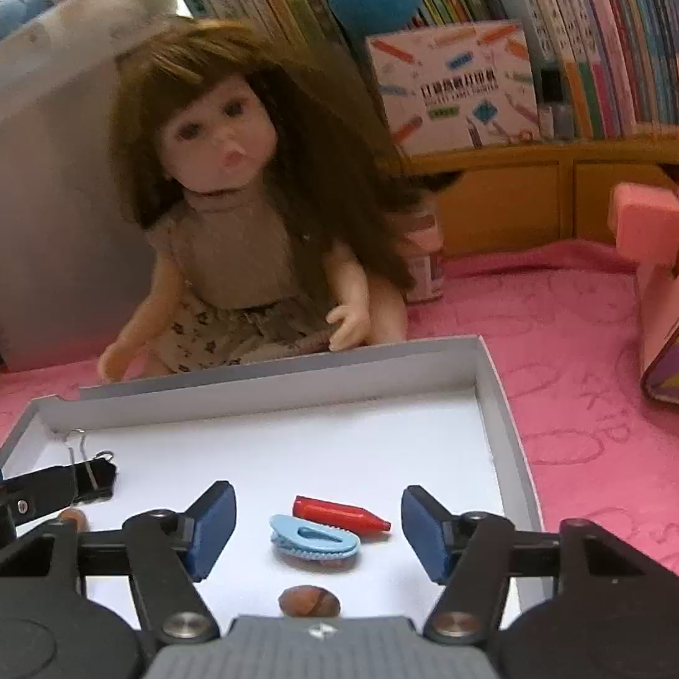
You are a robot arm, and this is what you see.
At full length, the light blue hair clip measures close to 38 mm.
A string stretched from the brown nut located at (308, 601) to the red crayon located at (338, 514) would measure 43 mm.
